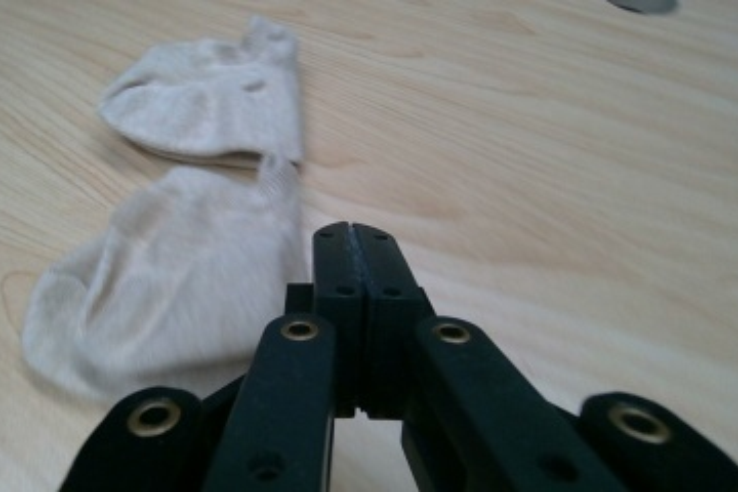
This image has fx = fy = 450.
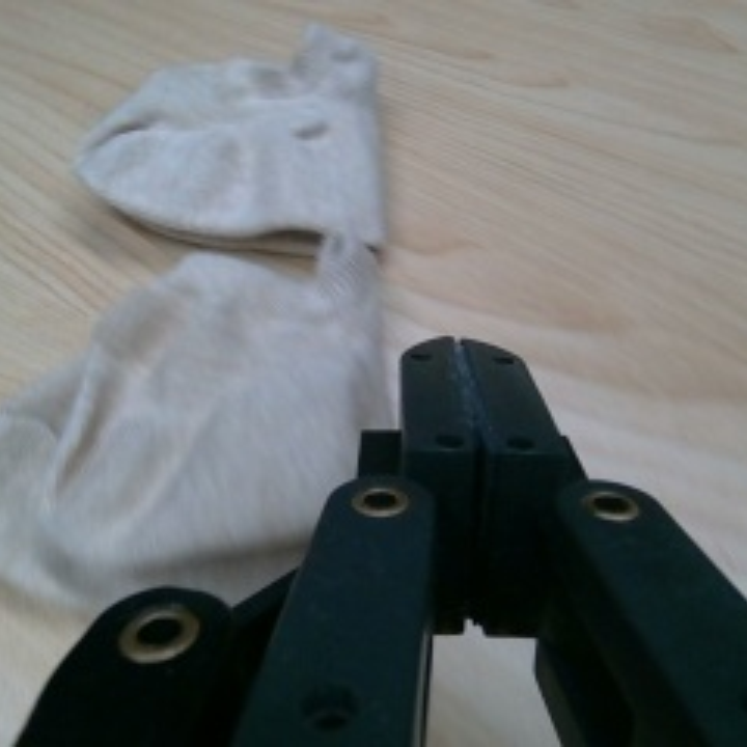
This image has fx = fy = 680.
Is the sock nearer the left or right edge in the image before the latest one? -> left
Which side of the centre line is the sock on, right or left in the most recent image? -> left
